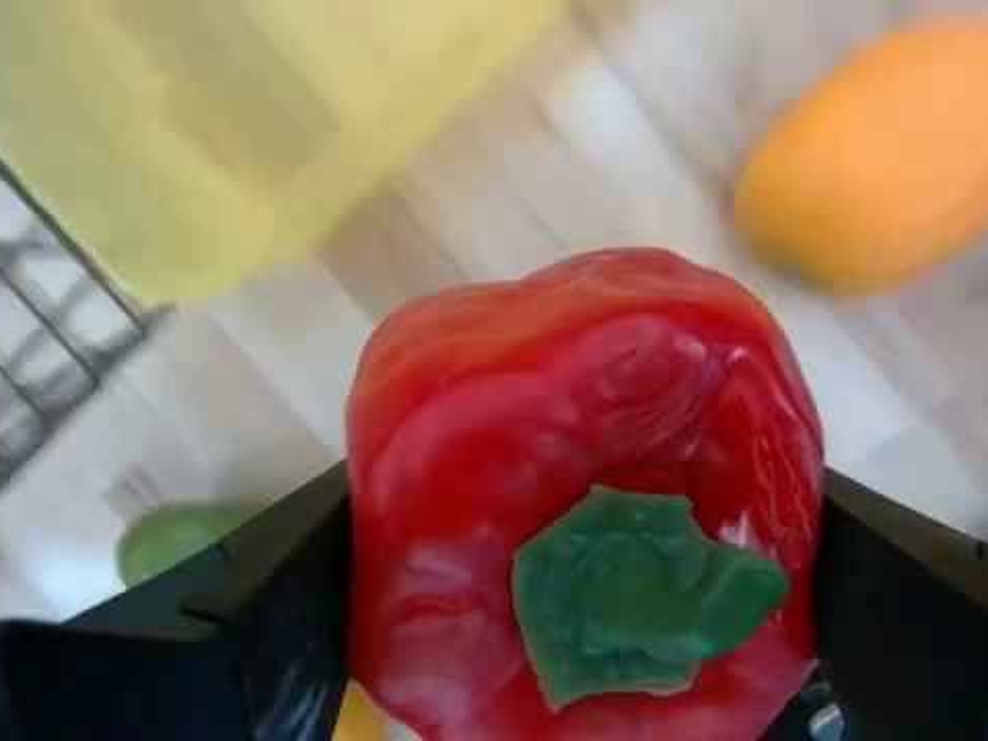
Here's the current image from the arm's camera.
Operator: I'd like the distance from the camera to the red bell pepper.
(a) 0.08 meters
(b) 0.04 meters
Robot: (a) 0.08 meters
